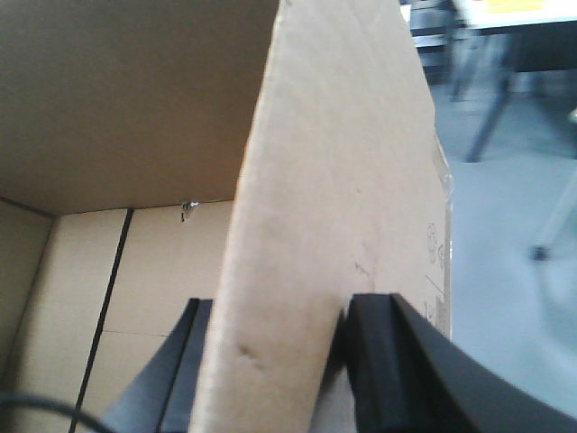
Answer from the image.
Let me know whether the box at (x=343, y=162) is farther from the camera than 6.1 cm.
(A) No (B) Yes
(B)
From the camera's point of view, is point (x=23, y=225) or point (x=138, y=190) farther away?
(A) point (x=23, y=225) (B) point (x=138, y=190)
(A)
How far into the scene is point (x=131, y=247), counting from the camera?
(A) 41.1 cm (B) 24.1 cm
(A)
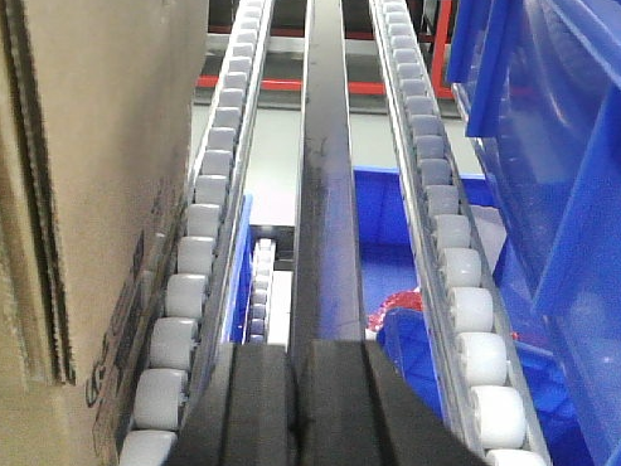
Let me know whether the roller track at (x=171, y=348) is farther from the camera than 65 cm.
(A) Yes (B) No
(B)
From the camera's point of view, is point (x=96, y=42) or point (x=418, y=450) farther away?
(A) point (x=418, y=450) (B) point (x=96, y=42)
(B)
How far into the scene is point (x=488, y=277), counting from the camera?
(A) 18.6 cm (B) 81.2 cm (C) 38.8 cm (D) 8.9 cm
(C)
